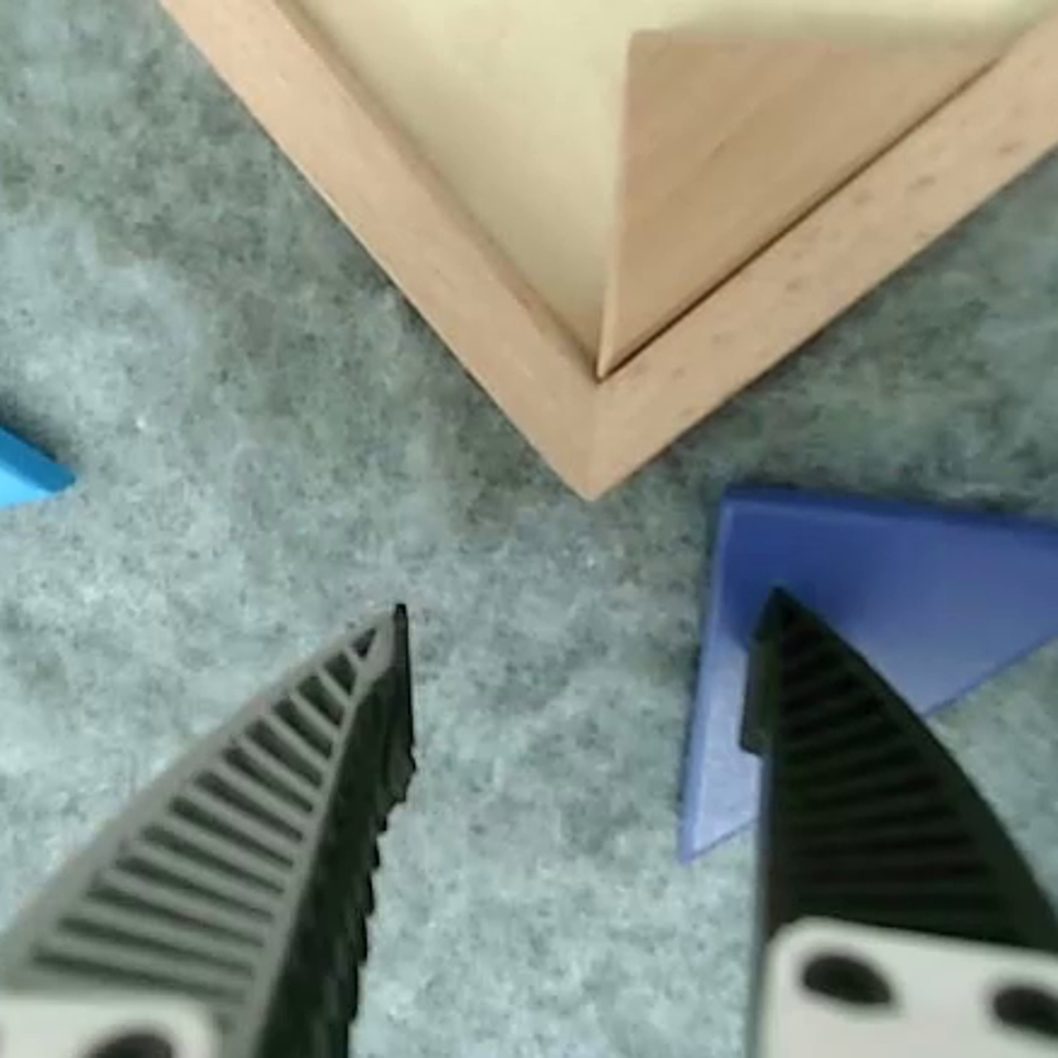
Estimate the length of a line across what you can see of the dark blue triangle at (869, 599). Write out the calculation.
Real size ≈ 3.0 cm
Endpoints: (803, 489), (935, 708)
Apparent size = √((935 - 803)² + (708 - 489)²) = 256 px
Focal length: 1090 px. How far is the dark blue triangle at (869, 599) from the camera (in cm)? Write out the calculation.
Depth = focal length · real size / apparent size = 1090 · 3.0 / 256 = 12.8 cm
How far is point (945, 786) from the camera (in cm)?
9.4
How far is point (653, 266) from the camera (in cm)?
11.0
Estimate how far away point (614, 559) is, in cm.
12.9
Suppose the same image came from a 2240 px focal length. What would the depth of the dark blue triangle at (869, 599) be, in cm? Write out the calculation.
Depth = focal length · real size / apparent size = 2240 · 3.0 / 256 = 26.2 cm
